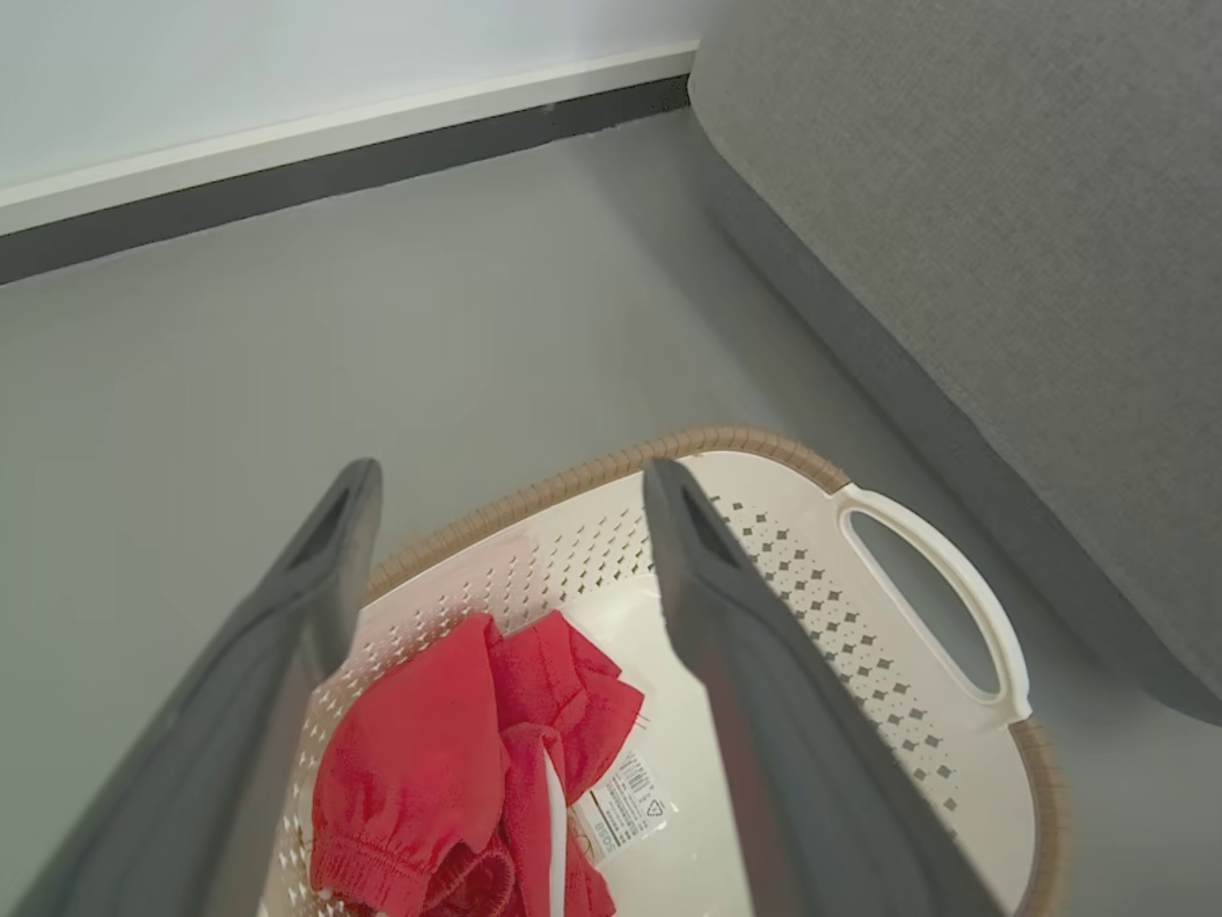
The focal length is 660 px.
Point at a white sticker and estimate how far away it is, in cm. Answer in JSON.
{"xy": [623, 810], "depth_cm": 35.2}
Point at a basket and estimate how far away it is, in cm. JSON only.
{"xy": [545, 553], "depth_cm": 33.3}
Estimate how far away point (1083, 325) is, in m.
0.308
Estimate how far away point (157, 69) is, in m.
0.408
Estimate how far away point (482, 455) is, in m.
0.469
